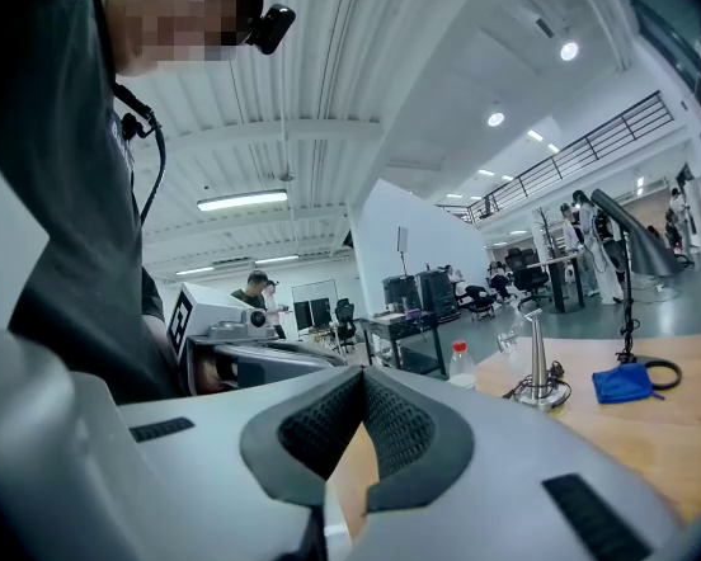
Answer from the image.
| range to the point at (x=241, y=248) | 14.2 feet |
| depth of the point at (x=393, y=268) | 11.1 feet |
| which nearer the point at (x=371, y=201) vs the point at (x=255, y=179) | The point at (x=255, y=179) |
| far object the point at (x=340, y=155) vs the point at (x=335, y=208) | The point at (x=335, y=208) |
| the point at (x=457, y=296) depth (from camera) | 11.2 feet |
